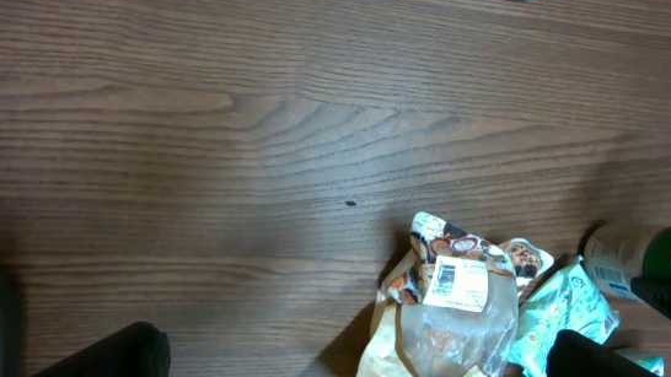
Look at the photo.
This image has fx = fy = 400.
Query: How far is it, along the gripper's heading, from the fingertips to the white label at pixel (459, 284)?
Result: Approximately 165 millimeters.
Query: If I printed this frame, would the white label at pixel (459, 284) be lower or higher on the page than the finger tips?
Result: Higher.
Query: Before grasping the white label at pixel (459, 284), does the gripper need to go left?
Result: No.
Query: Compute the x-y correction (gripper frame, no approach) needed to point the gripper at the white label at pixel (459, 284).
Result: Right by 75 millimeters, down by 106 millimeters.
